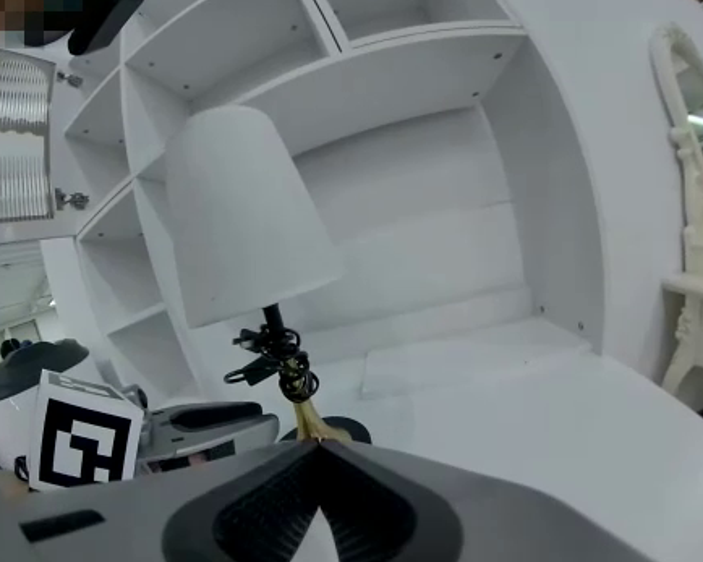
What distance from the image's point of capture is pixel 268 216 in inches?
6.57

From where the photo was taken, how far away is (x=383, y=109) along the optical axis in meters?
0.441

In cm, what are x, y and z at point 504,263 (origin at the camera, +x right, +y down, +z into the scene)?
(33.9, -4.8, 51.6)

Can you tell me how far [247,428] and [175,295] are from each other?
31.6 cm

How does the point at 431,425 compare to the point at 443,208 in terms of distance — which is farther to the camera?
the point at 443,208

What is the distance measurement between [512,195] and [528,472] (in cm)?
50.8

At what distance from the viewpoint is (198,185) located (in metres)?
0.159

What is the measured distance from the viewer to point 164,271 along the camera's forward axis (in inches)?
13.92

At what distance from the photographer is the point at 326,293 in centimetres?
58.4

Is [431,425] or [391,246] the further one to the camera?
[391,246]

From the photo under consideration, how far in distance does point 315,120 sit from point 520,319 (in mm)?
573

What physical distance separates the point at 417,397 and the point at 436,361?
0.106 metres

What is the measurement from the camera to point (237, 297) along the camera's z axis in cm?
15.0

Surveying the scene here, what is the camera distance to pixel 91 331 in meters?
0.371

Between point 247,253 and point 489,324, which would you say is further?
point 489,324

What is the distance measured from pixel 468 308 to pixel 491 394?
247mm

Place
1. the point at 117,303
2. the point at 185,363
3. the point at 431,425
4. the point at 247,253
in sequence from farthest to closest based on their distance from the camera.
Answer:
the point at 185,363, the point at 117,303, the point at 431,425, the point at 247,253

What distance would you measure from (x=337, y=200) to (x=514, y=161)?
0.374m

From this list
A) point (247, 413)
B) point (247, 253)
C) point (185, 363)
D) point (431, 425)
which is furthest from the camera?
point (185, 363)

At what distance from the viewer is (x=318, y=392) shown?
1.408 ft

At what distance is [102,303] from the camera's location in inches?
15.79

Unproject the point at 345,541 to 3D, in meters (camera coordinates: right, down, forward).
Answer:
(0.001, 0.105, 0.066)

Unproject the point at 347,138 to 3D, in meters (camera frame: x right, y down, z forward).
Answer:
(-0.003, -0.321, 0.531)
